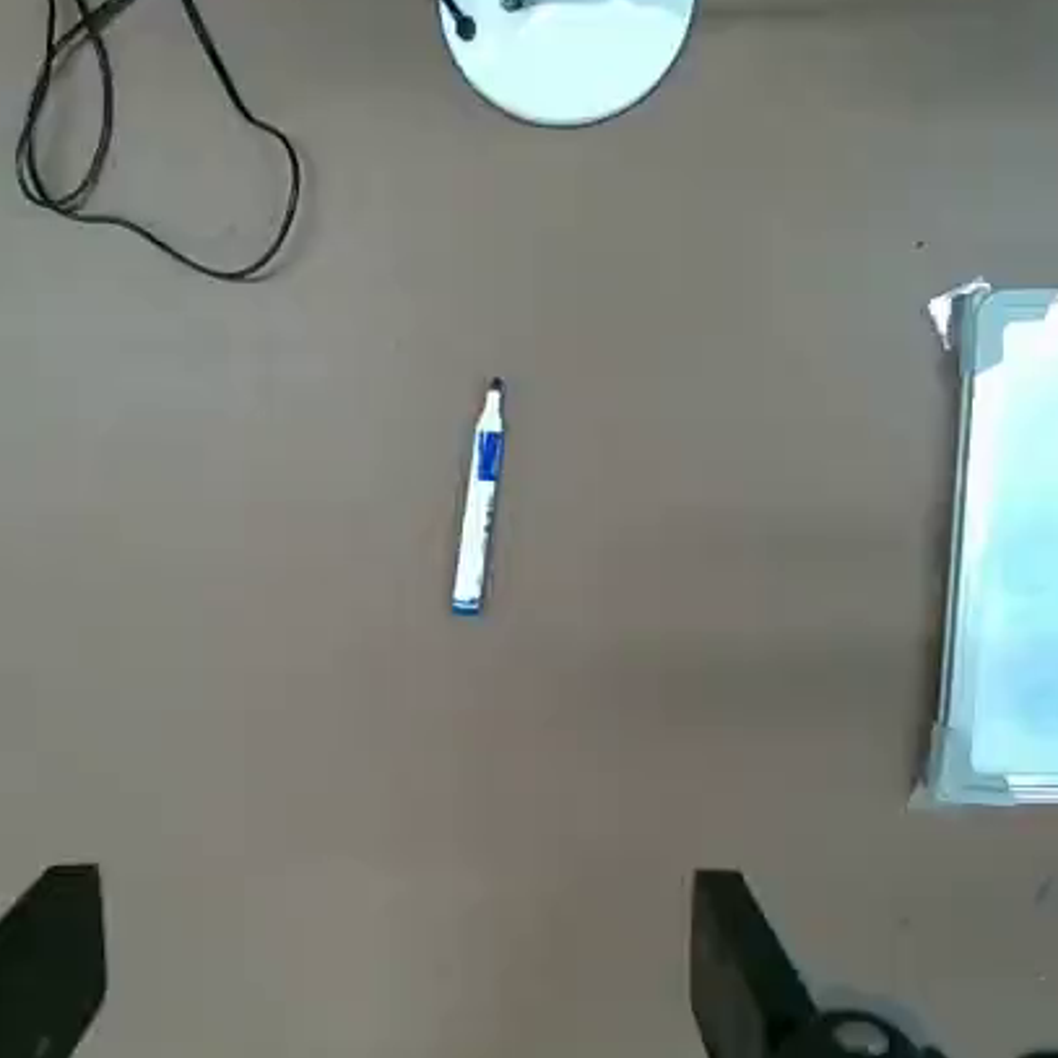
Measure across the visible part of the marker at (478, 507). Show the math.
Real size ≈ 13.8 cm
Edge pixels: (465, 615), (495, 378)
Size in the image = √((495 - 465)² + (615 - 378)²) = 239 px
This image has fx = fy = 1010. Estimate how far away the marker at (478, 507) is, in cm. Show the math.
Depth = focal length · real size / size in the image = 1010 · 13.8 / 239 = 58.3 cm
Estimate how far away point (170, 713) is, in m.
0.62
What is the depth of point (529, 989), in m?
0.63
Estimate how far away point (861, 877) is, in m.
0.61
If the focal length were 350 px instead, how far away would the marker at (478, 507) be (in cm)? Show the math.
Depth = focal length · real size / size in the image = 350 · 13.8 / 239 = 20.2 cm
